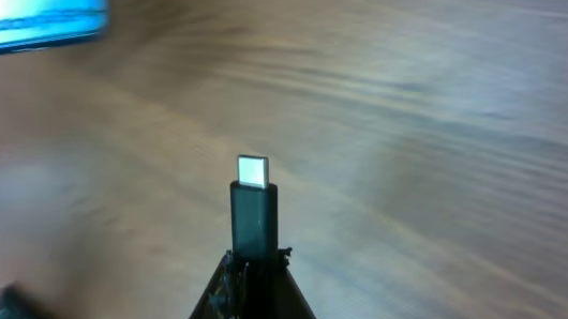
From the camera's viewpoint, the farther of the spot at pixel (462, 122) and the spot at pixel (165, 110) is the spot at pixel (165, 110).
Of the spot at pixel (33, 41) and the spot at pixel (99, 66), the lower depth value goes to the spot at pixel (33, 41).
From the viewpoint of this photo, the spot at pixel (145, 262) is 17.1 inches away.
The actual distance between the spot at pixel (462, 122) and the spot at pixel (532, 276) is close to 5.4 inches.
The spot at pixel (290, 67) has a depth from the camera of 13.7 inches.
Relative to the camera, the spot at pixel (532, 276) sits at a depth of 11.8 inches.
As the crow flies, the spot at pixel (33, 41) to the spot at pixel (290, 67) is 9.0 inches.
